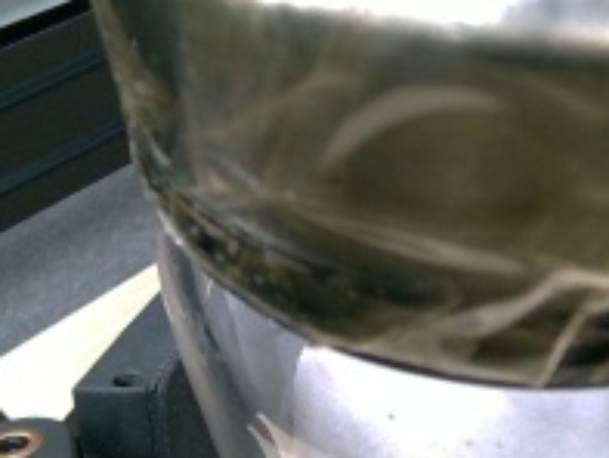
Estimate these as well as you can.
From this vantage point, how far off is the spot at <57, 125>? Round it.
I'd say 0.3 m.
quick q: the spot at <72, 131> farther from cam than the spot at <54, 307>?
No.
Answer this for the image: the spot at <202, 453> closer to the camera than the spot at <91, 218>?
Yes.
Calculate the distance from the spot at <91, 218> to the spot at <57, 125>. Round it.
Straight line: 1.4 m.
